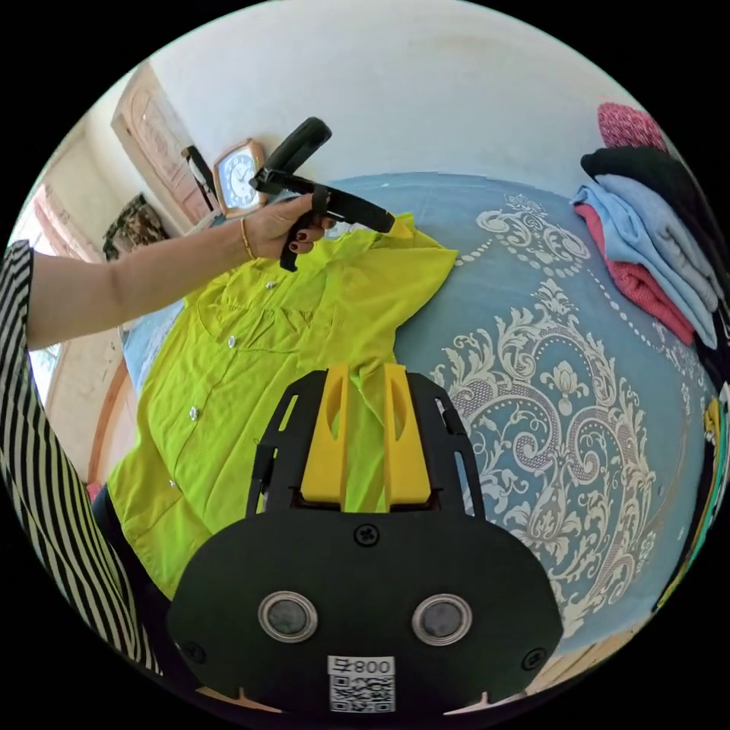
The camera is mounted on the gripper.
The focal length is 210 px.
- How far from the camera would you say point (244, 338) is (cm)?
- It's 30.5 cm away.
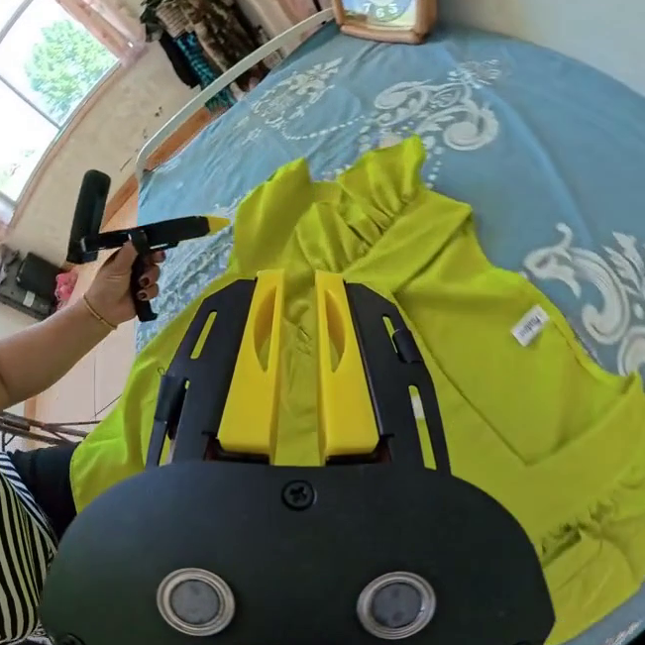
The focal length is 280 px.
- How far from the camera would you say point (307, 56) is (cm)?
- It's 55.7 cm away.
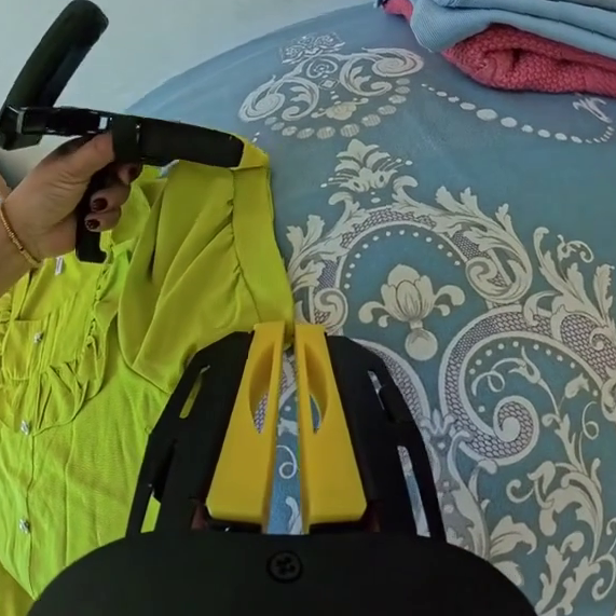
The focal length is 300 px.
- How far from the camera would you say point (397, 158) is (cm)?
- It's 22.5 cm away.
